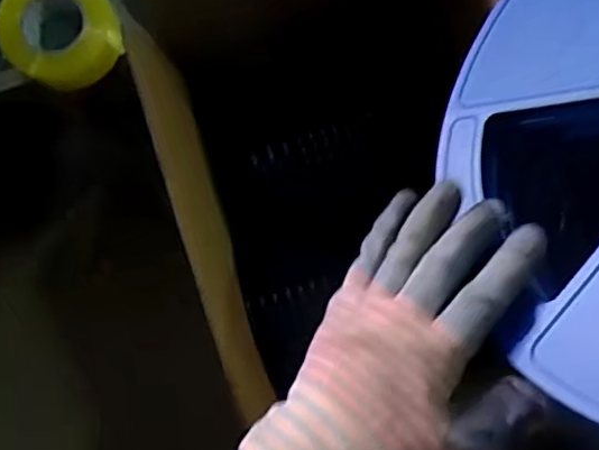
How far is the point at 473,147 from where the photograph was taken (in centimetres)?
37.3

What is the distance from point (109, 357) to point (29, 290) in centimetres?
24.2

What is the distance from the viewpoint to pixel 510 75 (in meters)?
0.37

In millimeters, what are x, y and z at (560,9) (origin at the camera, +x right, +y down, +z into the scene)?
(146, -120, 364)

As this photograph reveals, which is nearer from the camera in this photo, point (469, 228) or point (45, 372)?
point (469, 228)

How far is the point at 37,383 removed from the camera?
4.292 ft

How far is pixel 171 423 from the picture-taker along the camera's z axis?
59.44 inches

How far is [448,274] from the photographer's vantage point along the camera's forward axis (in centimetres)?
31.8

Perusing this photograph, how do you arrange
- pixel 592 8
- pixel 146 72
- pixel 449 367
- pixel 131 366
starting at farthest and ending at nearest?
pixel 131 366
pixel 146 72
pixel 592 8
pixel 449 367

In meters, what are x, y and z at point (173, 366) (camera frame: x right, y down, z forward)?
(-0.290, 0.326, 1.514)

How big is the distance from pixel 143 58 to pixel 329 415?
484 mm

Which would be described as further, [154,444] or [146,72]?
[154,444]

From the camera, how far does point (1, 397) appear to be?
1.27 meters

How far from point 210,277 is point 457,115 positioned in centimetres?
38.5

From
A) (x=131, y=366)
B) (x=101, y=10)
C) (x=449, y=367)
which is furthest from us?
(x=131, y=366)

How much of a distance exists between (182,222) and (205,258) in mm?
52

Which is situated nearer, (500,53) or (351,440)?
(351,440)

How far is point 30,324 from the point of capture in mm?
1299

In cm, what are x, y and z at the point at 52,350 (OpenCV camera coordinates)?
(-49.5, 25.3, 133.2)

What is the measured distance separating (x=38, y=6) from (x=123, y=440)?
951mm

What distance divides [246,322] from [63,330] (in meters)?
0.64

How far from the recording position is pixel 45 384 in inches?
51.82

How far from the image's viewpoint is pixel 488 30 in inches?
15.73
